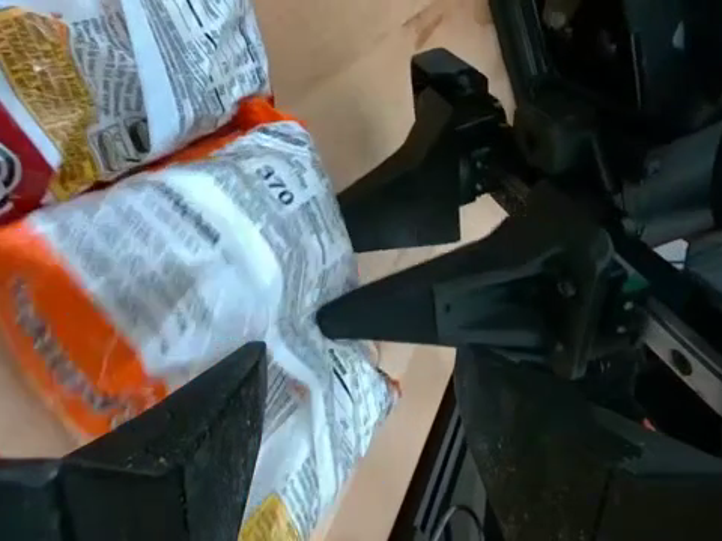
I need to point straight at the red packet located at (54,90). How much left/right, how much up/down?
A. right by 6 cm, up by 6 cm B. left by 6 cm, down by 6 cm C. right by 6 cm, down by 6 cm D. left by 6 cm, up by 6 cm
D
Please report the distance between the lens and the red packet located at (54,90).
A. 16 cm B. 10 cm C. 26 cm
B
